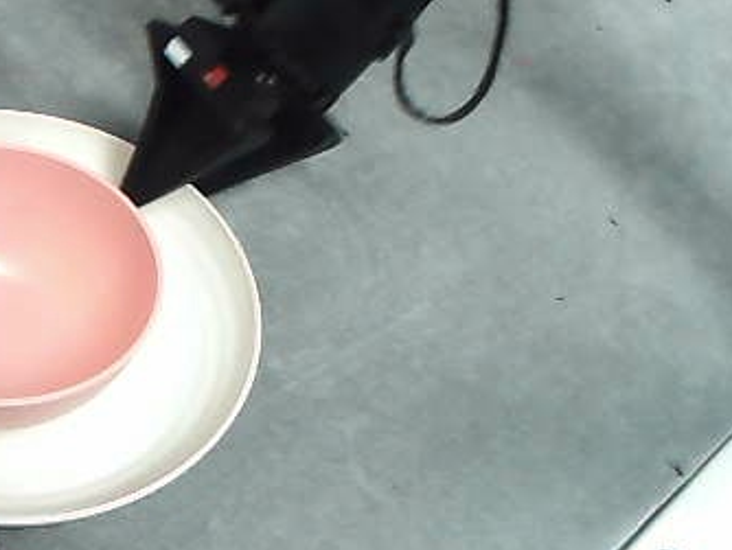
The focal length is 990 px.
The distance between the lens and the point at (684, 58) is 29.0 inches.
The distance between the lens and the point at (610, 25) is 28.7 inches.
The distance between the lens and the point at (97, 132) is 18.8 inches.
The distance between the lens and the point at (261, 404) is 17.1 inches.
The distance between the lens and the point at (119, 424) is 15.7 inches.
